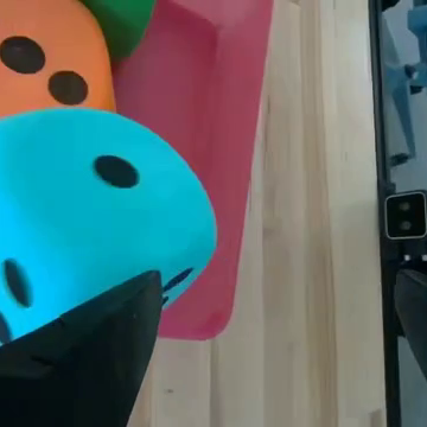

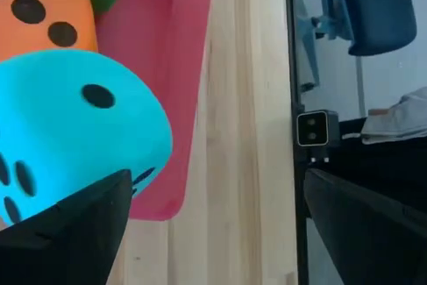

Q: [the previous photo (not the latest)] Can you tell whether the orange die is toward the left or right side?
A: Left.
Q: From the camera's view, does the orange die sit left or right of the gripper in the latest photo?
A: Left.
